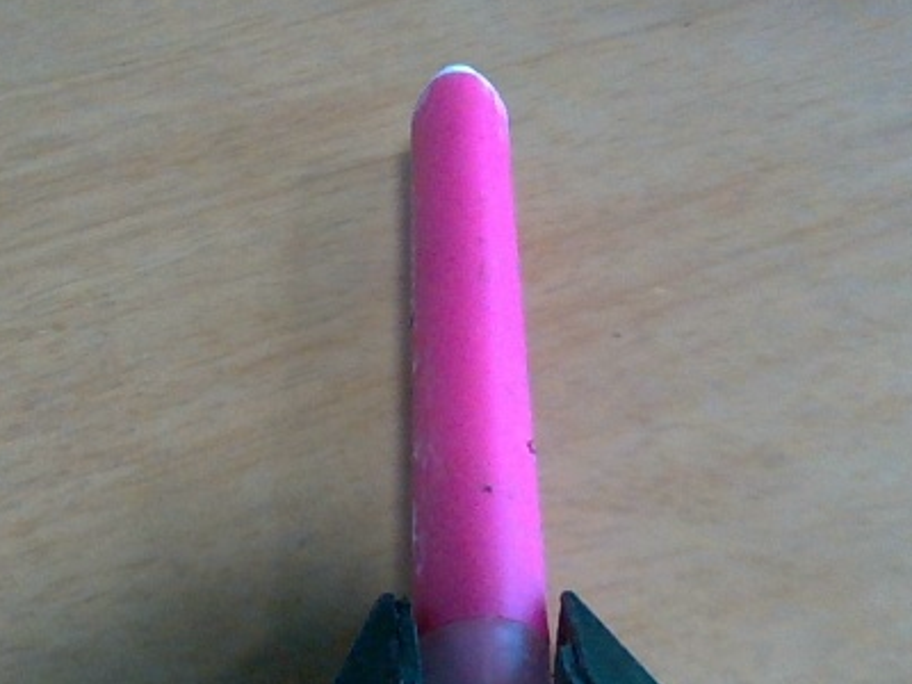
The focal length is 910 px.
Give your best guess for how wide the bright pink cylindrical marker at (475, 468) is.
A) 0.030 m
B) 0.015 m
B) 0.015 m
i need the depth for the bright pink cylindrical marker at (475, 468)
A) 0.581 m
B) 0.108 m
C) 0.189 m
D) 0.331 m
B) 0.108 m
